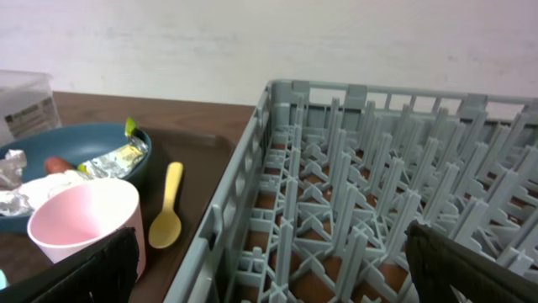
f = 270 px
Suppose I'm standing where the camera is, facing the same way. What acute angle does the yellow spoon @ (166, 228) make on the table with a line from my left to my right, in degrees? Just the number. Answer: 82
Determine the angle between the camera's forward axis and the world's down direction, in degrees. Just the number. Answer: 59
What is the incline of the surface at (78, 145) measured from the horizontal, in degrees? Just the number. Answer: 55
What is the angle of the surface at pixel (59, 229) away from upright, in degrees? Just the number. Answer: 15
